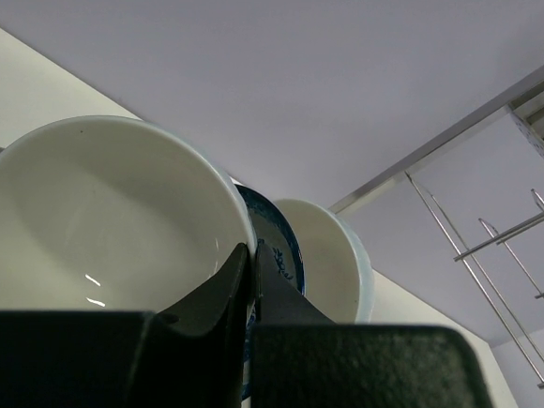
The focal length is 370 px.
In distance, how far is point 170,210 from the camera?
0.530ft

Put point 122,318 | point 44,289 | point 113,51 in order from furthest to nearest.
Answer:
point 113,51 > point 44,289 > point 122,318

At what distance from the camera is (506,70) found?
0.386 meters

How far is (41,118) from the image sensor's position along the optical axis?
0.301 meters

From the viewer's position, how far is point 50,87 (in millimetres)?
326

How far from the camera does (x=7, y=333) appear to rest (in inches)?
1.30

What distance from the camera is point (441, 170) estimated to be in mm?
474

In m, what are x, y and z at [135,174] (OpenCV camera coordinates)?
(-0.057, -0.012, 0.153)

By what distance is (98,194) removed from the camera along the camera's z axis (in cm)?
15.5

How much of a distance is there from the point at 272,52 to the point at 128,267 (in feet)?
0.888

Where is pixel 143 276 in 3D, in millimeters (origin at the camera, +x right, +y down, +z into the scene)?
(-58, 33, 165)

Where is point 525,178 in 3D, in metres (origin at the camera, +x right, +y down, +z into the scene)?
(0.341, -0.034, 0.493)

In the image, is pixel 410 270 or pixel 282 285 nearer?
pixel 282 285

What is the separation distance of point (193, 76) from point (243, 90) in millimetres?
52

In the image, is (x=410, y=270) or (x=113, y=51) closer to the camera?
(x=113, y=51)

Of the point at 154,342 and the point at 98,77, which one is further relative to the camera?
the point at 98,77

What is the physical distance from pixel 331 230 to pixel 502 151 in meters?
0.350

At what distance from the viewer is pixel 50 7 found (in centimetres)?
31.6

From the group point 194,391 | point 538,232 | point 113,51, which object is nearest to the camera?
point 194,391

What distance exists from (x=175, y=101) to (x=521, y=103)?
310 mm

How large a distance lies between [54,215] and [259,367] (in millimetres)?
148

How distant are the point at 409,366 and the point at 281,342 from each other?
11 millimetres

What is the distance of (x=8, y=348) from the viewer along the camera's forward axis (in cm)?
3.2
